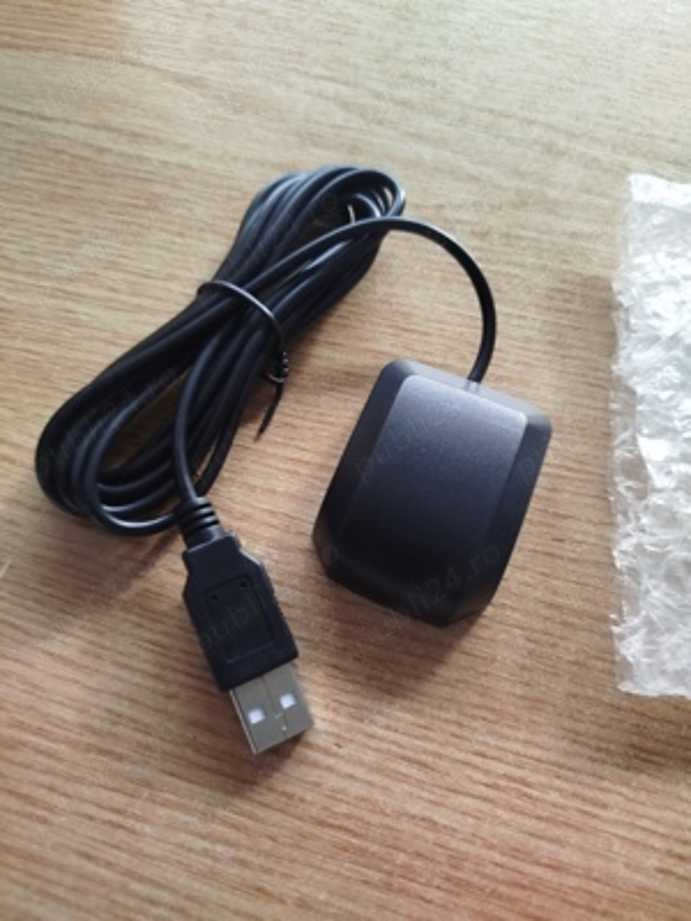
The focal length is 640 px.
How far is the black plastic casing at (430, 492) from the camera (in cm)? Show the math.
Opposite edges: (471, 381), (382, 605)
True size ≈ 4.7 cm
Size in the image = √((471 - 382)² + (605 - 381)²) = 241 px
Distance from the camera = focal length × true size / size in the image = 640 × 4.7 / 241 = 12.5 cm
